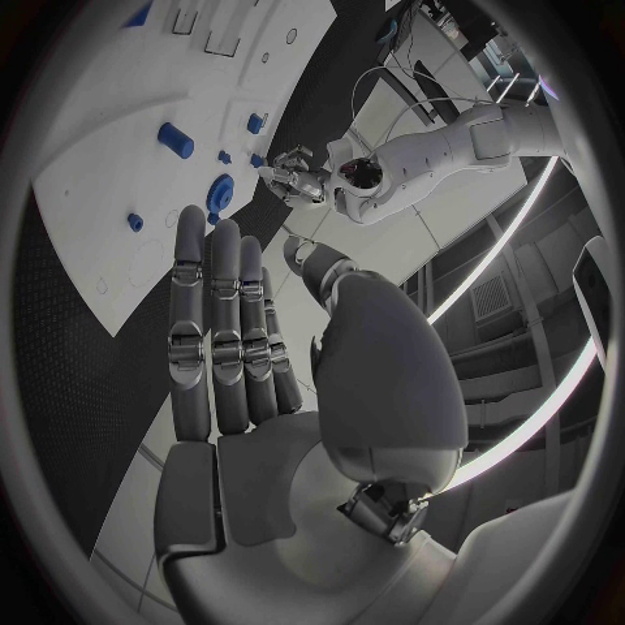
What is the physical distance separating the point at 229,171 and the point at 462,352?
2.937 metres

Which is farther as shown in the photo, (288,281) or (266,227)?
(288,281)

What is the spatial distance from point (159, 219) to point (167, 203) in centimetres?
1.9

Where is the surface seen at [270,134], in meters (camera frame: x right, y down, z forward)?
(-0.074, -0.286, 0.280)

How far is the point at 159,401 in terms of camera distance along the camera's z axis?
49.1 cm

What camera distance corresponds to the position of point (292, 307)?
6.031 feet

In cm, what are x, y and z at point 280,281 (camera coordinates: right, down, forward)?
(-27.5, -25.6, 179.7)

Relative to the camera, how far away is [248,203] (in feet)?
1.399

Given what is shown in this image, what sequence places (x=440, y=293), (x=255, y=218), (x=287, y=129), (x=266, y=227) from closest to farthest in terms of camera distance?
(x=287, y=129)
(x=255, y=218)
(x=266, y=227)
(x=440, y=293)

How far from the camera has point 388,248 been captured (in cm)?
153.1

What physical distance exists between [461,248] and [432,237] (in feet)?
8.591

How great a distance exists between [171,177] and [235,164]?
0.139m

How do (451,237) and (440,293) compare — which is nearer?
(451,237)

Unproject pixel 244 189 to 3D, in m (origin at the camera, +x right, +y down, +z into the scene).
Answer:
(-0.144, -0.226, 0.350)

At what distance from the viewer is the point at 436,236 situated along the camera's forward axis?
128.0 centimetres

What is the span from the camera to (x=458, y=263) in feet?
8.917

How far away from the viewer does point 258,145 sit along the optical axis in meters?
0.274

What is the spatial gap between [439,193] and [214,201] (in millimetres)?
1689

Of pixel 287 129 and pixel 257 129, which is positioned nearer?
pixel 257 129

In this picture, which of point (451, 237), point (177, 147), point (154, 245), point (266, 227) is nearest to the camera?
point (177, 147)

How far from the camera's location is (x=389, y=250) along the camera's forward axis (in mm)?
1535

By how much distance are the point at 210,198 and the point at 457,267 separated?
159.90 inches

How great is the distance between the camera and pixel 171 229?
20.1cm
